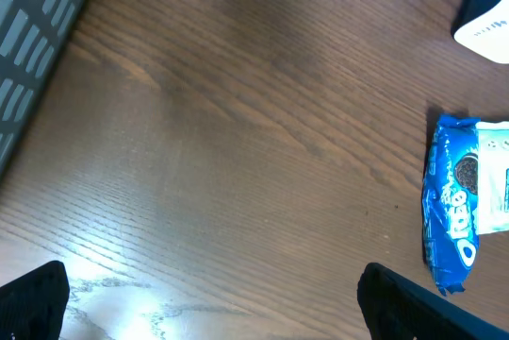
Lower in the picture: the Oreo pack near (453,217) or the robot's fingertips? the robot's fingertips
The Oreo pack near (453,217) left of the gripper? no
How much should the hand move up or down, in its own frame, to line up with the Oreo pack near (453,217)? down 12.3 centimeters
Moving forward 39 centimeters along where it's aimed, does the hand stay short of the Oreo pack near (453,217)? no
